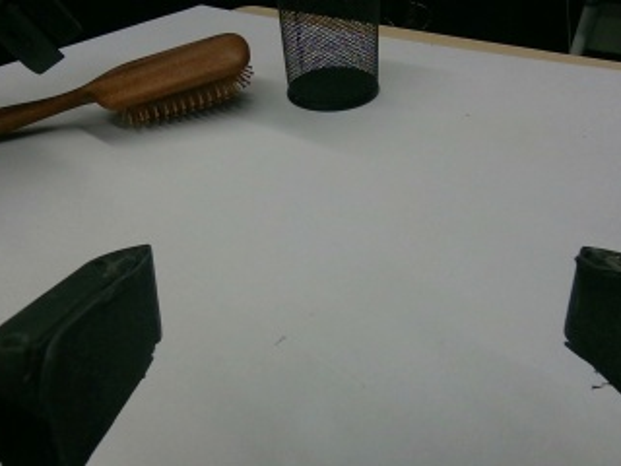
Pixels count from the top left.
### For this image, is the cup seen at (330, 49) less than 70 cm away from the camera? Reply YES or NO.
YES

### how far apart the surface at (478, 249) and the cup seen at (330, 49)
I need it in centimeters. Number only.
19.6

### Of the brush seen at (175, 66) and the surface at (185, 420), which is a longer way from the camera?
brush seen at (175, 66)

